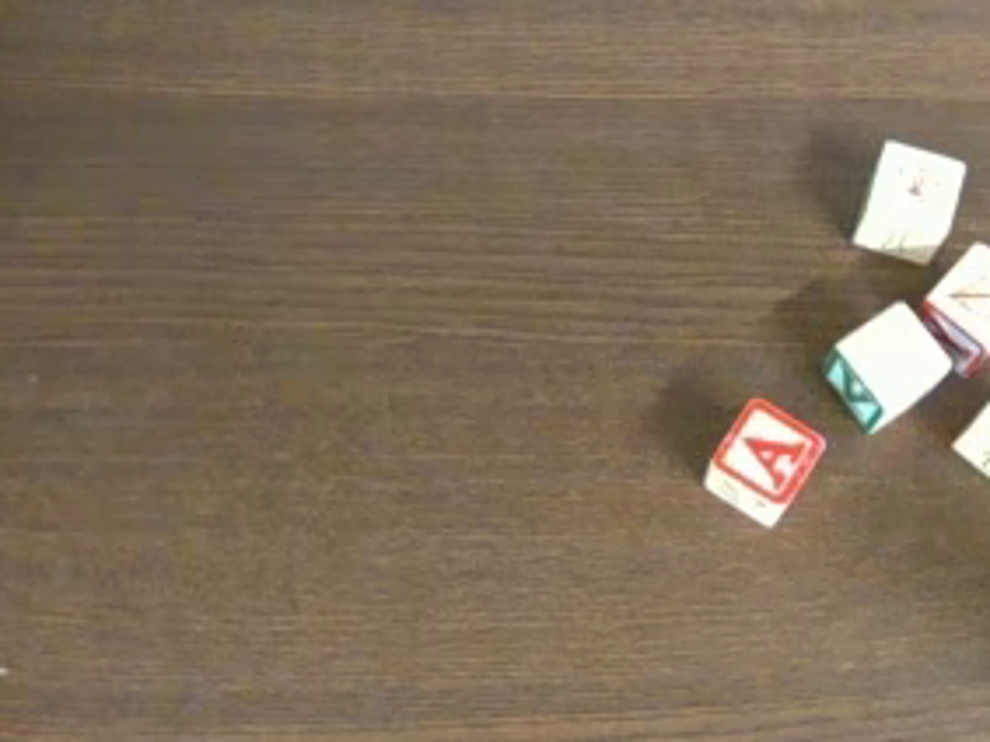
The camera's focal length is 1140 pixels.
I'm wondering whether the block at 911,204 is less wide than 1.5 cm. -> No
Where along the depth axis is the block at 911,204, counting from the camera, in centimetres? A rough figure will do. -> 41 cm
